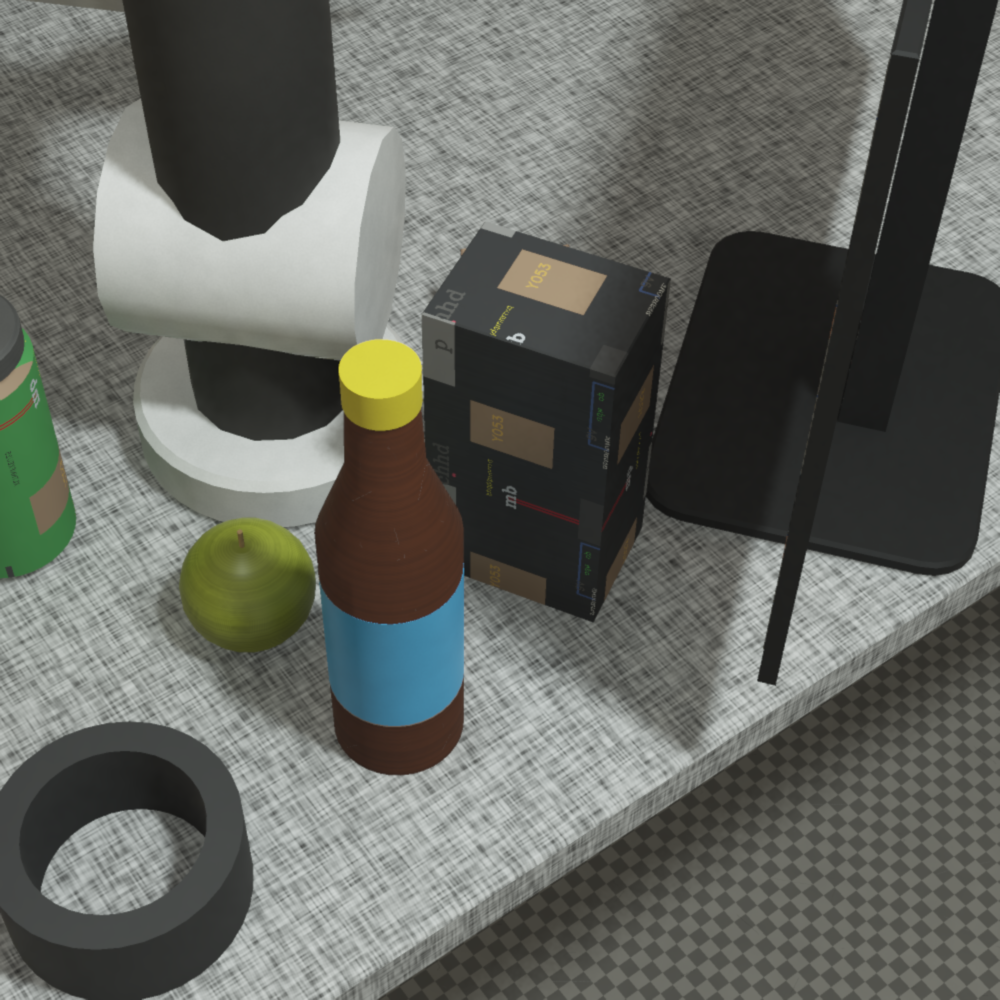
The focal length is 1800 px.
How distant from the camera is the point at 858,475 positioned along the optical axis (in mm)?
919

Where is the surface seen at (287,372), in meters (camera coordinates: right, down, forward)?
(-0.101, -0.061, 0.860)

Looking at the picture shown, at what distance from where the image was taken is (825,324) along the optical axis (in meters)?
0.989

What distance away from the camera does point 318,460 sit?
0.887 meters

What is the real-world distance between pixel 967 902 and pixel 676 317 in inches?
31.55

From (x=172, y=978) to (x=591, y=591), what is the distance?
25.9cm

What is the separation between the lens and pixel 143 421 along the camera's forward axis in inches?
35.61

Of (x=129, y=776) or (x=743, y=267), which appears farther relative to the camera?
(x=743, y=267)

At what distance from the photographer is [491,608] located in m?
0.874

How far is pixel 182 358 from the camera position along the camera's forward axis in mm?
931

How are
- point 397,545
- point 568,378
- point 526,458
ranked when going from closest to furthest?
point 397,545
point 568,378
point 526,458

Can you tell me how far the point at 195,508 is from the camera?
90.4 cm

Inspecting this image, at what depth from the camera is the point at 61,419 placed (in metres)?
0.950

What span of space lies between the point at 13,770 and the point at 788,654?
36.2cm

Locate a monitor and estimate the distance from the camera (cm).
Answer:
[777,344], 97.9 cm

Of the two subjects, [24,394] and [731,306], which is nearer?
[24,394]

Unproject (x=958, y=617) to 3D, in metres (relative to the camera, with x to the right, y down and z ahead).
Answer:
(0.454, 0.116, 1.787)

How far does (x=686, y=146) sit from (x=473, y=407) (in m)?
0.380
